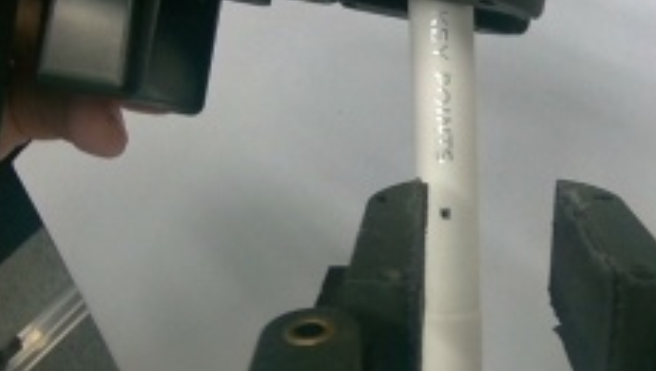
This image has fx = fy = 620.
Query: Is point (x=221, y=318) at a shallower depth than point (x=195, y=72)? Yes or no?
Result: No
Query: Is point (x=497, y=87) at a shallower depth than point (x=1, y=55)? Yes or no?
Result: No
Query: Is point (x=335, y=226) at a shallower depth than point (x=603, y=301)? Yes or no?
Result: No
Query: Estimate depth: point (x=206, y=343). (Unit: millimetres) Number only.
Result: 226
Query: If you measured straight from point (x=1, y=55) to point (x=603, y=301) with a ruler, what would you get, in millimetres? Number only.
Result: 152
